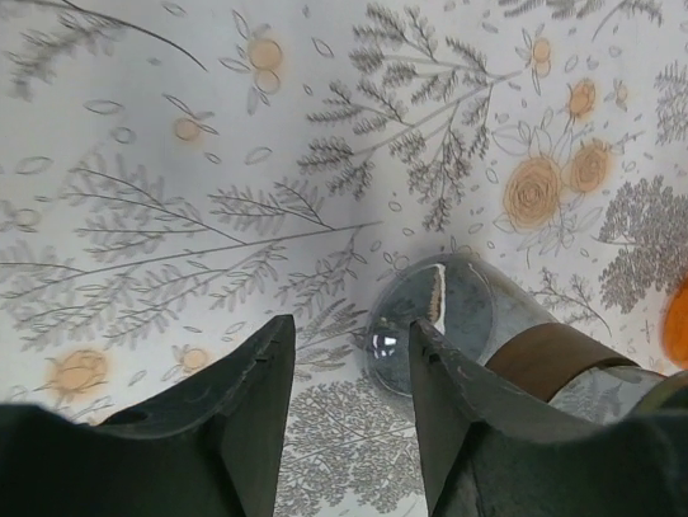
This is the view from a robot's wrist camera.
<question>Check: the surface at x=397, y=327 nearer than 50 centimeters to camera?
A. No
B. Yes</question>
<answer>B</answer>
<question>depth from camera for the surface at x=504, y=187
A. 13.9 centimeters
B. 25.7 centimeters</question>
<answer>B</answer>
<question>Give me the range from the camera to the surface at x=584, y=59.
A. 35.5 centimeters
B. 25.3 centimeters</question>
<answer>B</answer>
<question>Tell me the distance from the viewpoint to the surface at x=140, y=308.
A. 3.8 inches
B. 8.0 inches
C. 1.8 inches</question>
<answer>B</answer>
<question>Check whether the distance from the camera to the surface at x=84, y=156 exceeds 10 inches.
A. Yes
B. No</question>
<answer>B</answer>
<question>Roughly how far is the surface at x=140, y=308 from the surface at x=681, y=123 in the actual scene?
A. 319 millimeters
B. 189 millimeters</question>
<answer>A</answer>
